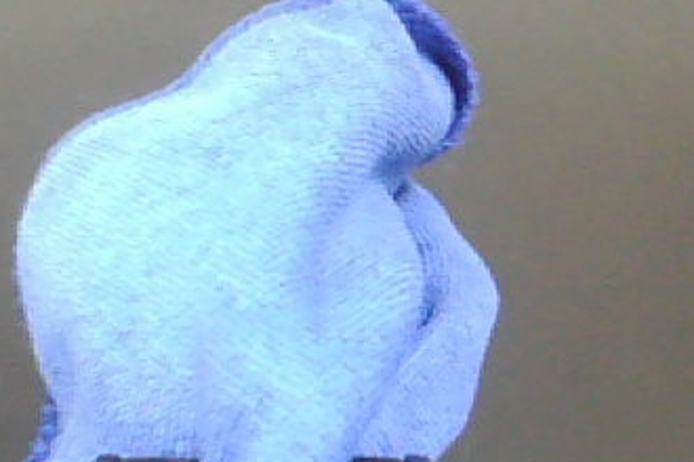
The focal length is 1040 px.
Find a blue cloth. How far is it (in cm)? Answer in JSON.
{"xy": [255, 301], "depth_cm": 12.3}
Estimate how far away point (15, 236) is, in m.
0.424
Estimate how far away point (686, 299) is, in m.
0.393
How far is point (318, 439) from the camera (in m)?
0.111
